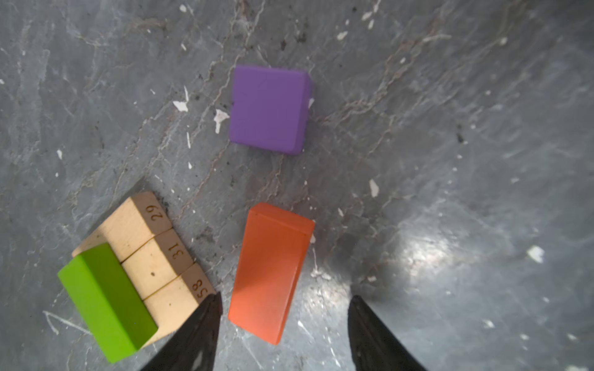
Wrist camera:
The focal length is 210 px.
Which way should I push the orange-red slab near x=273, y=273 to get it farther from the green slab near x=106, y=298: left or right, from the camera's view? right
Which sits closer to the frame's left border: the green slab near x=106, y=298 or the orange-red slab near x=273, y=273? the green slab
